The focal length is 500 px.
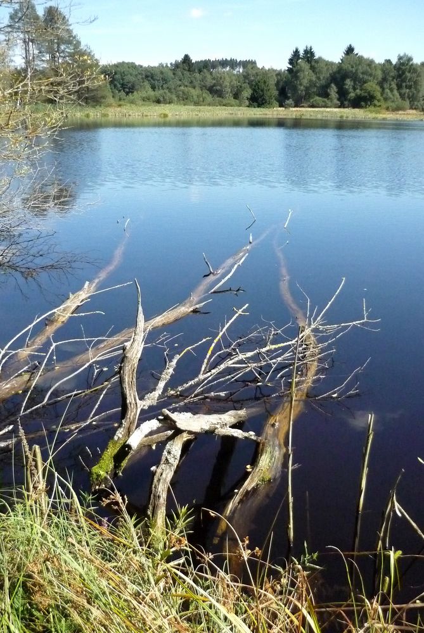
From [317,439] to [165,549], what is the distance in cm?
240

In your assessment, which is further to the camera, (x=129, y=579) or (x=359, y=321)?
(x=359, y=321)

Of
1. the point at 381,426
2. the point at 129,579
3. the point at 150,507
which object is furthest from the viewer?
the point at 381,426

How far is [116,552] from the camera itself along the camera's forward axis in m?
2.05

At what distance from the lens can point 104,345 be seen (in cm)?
589

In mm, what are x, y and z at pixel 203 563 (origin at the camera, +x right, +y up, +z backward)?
(-56, -1558, -3137)

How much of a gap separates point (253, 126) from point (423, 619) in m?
35.7

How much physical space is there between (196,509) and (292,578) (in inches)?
57.4

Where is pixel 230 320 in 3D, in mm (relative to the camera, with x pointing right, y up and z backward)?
(240, -54, -6500)

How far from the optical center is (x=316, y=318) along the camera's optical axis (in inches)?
276

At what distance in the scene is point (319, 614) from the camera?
2854 mm

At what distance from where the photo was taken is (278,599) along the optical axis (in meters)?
2.31

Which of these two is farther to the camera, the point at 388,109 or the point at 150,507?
the point at 388,109

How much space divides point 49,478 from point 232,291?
4.76 m

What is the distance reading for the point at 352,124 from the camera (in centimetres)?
3709

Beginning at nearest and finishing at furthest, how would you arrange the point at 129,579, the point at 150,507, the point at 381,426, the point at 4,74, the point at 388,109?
the point at 129,579 → the point at 150,507 → the point at 381,426 → the point at 4,74 → the point at 388,109

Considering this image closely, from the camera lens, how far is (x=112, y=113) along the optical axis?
38781mm

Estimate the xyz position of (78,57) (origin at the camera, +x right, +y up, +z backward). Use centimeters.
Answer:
(-203, 393, -755)

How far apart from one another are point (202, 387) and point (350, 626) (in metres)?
3.31

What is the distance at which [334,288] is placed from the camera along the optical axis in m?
8.12

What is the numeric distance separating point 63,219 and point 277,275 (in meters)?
6.18

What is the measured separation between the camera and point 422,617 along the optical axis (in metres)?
2.88

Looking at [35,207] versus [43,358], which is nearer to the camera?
[43,358]
